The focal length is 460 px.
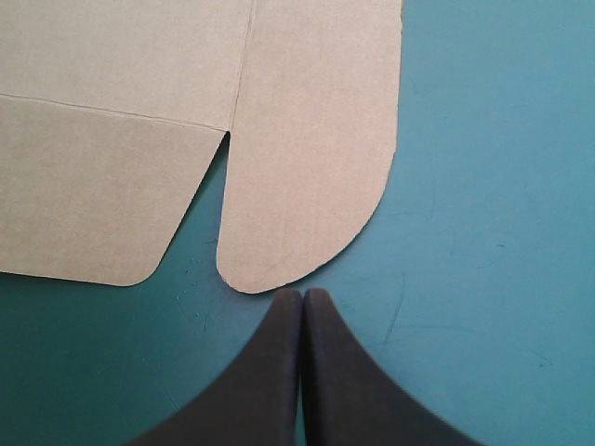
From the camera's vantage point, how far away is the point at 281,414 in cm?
6.7

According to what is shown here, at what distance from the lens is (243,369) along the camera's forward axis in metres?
0.081

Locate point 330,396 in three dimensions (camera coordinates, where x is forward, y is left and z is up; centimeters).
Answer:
(7.3, -0.5, -3.1)

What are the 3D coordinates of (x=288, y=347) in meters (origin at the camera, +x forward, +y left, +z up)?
(0.089, 0.002, -0.028)

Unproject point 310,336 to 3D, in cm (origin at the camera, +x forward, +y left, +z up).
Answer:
(9.5, -0.3, -2.8)

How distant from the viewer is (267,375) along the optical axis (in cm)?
7.9

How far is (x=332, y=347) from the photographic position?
8.9 centimetres

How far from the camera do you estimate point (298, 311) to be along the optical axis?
4.09 inches

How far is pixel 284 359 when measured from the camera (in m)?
0.085

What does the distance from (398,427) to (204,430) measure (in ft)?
0.086

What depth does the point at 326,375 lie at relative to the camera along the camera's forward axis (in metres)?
0.079

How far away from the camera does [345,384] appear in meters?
0.076

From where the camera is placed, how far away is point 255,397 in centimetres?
7.2
